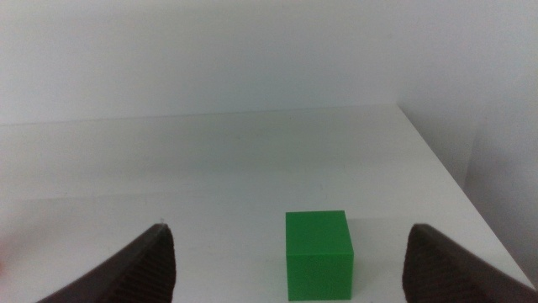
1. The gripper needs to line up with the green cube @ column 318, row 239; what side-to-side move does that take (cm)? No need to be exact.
right: 3 cm
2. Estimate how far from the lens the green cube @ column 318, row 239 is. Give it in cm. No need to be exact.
~30 cm
